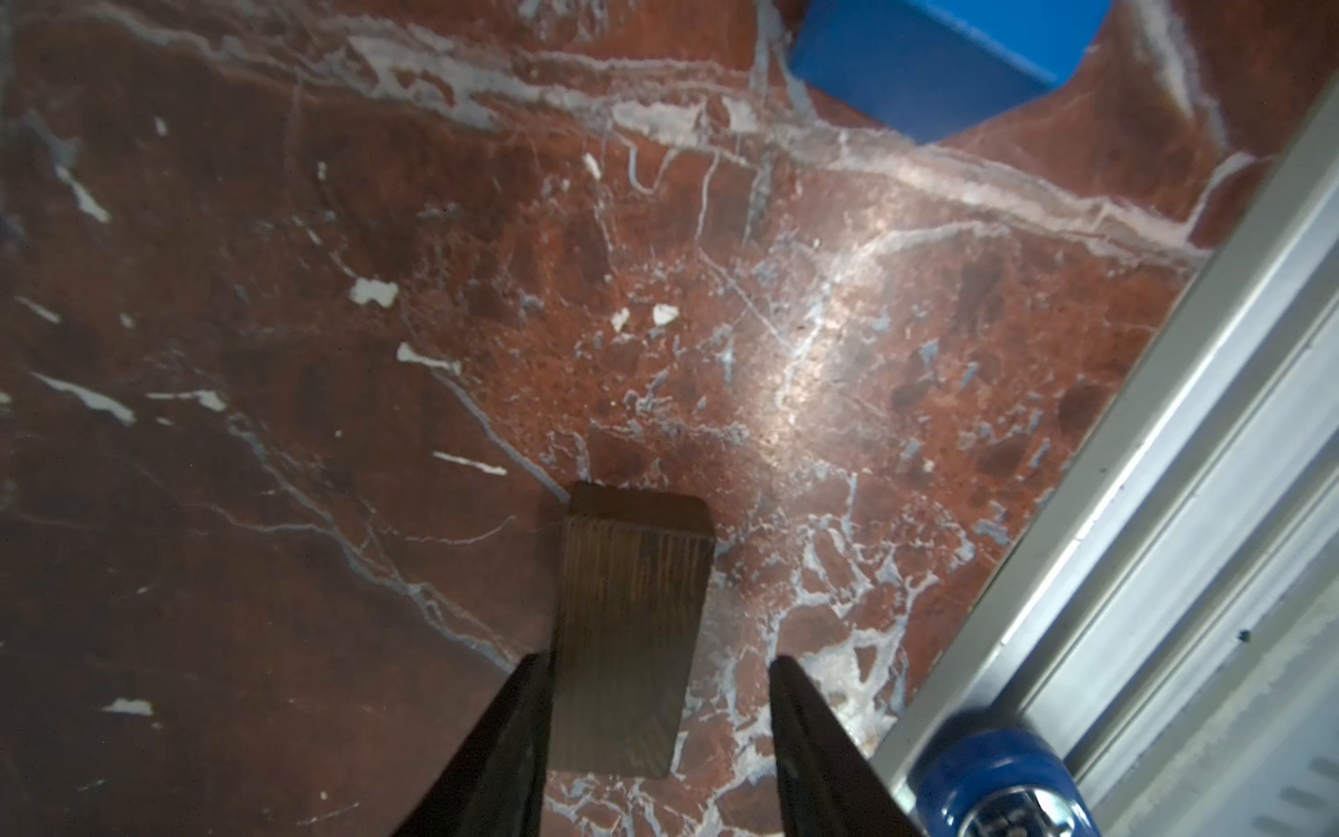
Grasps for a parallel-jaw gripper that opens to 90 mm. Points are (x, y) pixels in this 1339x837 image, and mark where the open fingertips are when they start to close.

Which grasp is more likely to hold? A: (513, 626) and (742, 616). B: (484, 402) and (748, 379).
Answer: A

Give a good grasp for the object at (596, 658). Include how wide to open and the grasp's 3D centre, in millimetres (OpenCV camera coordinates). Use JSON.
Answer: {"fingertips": [[513, 614], [734, 630]], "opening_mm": 51, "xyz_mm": [-9, 44, 108]}

